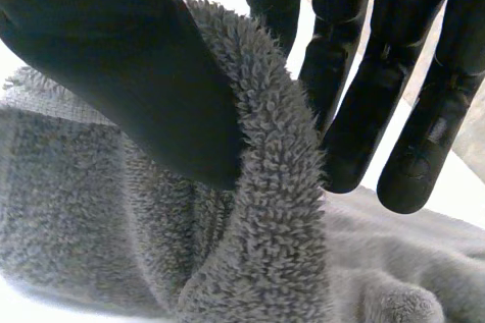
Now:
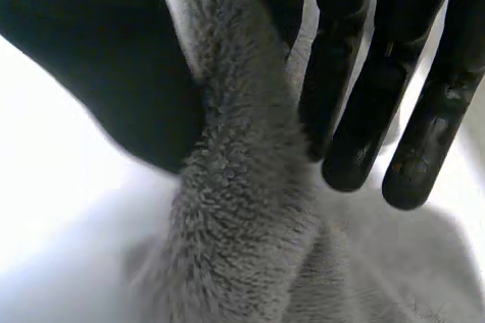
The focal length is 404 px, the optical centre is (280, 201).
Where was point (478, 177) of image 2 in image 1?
out of view
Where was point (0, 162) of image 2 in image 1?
out of view
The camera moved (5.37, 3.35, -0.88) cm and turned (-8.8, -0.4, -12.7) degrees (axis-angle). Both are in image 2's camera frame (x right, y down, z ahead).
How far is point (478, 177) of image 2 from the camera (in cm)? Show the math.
Match in image 1: out of view, so can't triangulate
Estimated depth ≈ 61.3 cm
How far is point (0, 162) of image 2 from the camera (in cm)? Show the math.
Match in image 1: out of view, so can't triangulate
Estimated depth ≈ 22.4 cm
